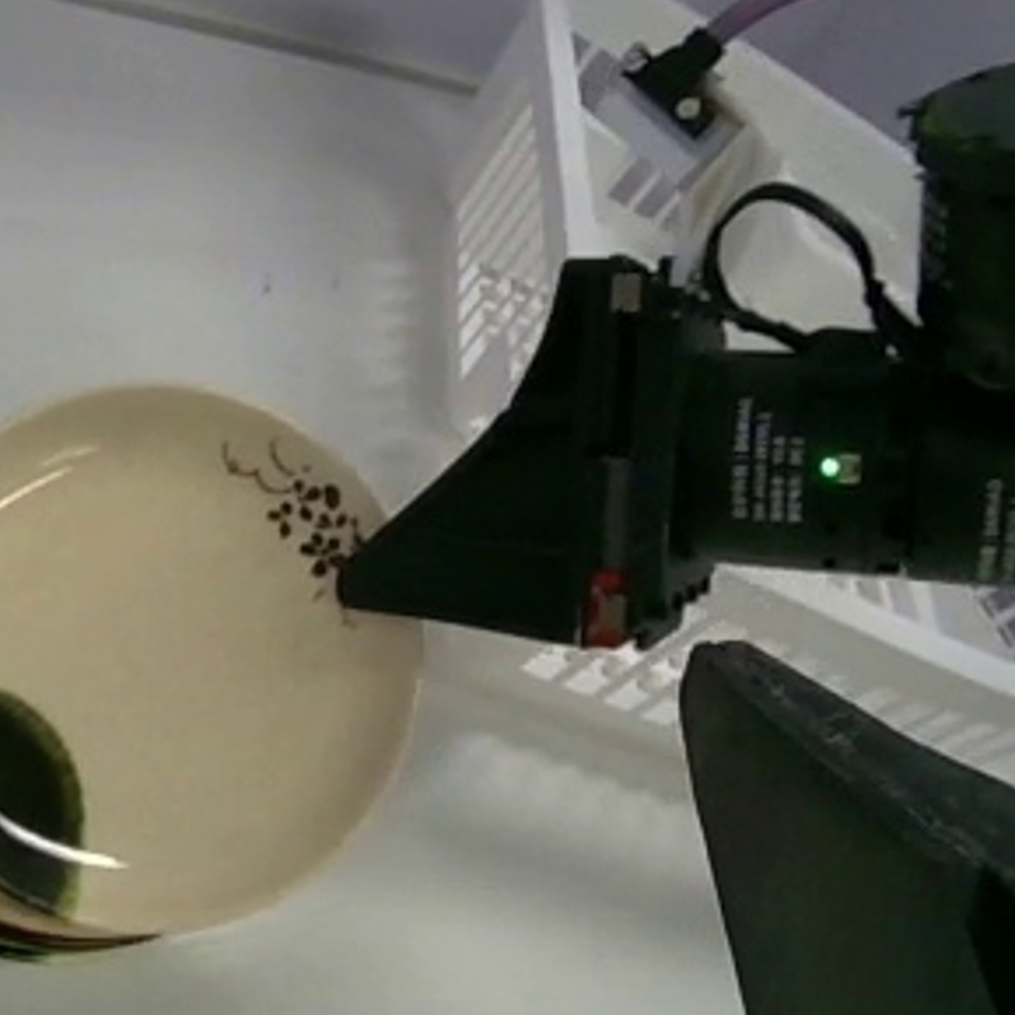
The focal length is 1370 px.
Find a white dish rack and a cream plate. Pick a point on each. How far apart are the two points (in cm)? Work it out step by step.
White dish rack: pixel (981, 673), depth ~ 50.9 cm
Cream plate: pixel (190, 726), depth ~ 39.0 cm
Difference across the image ~ 28.0 cm
Depth difference = 50.9 - 39.0 = 11.9 cm
Total distance = sqrt(difference across the image**2 + depth difference**2) = sqrt(28.0**2 + 11.9**2) = 30.4 cm
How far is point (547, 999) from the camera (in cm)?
49.5
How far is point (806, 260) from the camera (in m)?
0.747
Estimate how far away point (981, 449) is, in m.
0.311
